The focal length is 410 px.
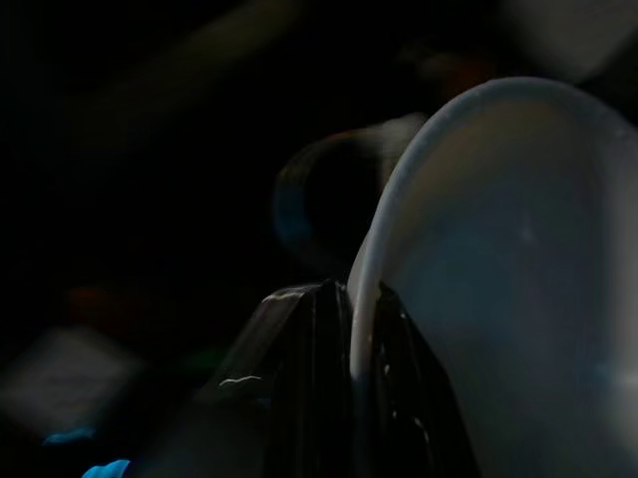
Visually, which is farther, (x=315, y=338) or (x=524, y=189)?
(x=524, y=189)

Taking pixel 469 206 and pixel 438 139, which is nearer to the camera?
pixel 438 139

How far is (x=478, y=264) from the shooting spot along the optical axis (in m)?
0.136

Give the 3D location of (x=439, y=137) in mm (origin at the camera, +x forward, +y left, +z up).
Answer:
(95, -27, 22)

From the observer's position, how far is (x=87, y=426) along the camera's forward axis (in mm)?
358

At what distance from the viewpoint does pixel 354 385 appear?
0.076 meters

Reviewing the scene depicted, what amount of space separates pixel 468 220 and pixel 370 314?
66 millimetres

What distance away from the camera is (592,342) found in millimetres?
152

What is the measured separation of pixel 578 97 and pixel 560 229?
47mm

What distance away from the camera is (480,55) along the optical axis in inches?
33.35

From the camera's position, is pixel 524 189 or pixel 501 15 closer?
pixel 524 189

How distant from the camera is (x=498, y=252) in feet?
0.460

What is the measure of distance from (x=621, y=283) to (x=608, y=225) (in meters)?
0.023

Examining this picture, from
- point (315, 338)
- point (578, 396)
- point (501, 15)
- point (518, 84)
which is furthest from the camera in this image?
point (501, 15)

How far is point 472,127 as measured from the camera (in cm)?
11.1

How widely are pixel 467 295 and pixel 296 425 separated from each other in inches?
3.45

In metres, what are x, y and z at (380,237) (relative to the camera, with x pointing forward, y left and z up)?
(0.084, -0.012, -0.001)

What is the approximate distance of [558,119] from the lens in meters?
0.127

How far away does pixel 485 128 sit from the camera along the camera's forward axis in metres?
0.116

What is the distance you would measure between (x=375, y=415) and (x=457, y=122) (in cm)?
7.0

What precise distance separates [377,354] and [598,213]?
4.67 inches

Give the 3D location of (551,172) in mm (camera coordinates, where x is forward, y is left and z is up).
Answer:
(138, -79, 21)

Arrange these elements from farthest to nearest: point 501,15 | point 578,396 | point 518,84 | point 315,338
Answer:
point 501,15, point 578,396, point 518,84, point 315,338
